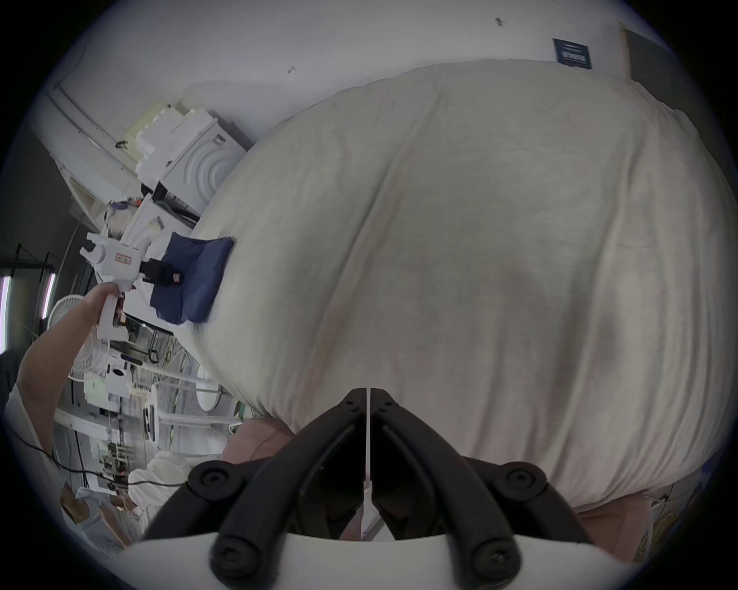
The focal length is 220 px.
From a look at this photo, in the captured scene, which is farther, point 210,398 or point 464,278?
point 210,398

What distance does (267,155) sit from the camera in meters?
0.631

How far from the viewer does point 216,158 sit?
0.929 metres

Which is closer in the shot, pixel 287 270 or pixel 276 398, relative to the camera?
pixel 276 398

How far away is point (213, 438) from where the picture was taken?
88.5 centimetres

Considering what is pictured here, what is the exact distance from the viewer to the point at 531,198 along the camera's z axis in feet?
0.545

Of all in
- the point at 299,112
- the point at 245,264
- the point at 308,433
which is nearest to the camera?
the point at 308,433

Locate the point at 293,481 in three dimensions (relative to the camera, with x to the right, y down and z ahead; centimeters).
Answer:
(-2.0, 4.9, 4.2)

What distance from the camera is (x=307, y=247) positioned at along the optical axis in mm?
279

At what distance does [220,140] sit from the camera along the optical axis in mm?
912

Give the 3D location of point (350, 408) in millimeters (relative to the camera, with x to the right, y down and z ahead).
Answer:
(-8, 48, 85)

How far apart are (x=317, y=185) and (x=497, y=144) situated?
28.4 centimetres

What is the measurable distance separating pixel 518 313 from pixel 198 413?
172.3 cm

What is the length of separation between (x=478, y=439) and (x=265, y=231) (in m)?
0.422

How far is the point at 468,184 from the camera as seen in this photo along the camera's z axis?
0.204m

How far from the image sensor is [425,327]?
0.569 ft

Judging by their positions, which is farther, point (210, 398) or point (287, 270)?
point (210, 398)

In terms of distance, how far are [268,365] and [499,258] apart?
0.271 meters

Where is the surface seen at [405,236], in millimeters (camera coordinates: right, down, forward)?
(37, -60, 215)

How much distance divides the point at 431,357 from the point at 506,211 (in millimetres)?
156

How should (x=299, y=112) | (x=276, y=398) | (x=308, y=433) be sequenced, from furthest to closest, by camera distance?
(x=299, y=112) > (x=276, y=398) > (x=308, y=433)

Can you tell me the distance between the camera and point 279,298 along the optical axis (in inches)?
10.60

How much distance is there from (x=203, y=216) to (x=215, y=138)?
61.9 cm
